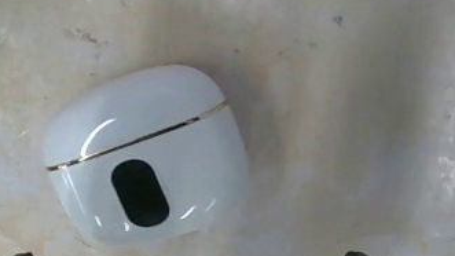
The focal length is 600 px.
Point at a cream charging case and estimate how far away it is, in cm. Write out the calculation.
Position in the image: (146, 160)
Edges: (56, 187), (237, 127)
Span in pixels = √((237 − 56)² + (187 − 127)²) = 191 px
Actual span ≈ 5.1 cm
Distance from the camera = focal length × actual span ÷ span in pixels = 600 × 5.1 ÷ 191 = 16.0 cm
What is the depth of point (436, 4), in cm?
14.8
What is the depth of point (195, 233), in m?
0.182
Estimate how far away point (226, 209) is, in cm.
16.1
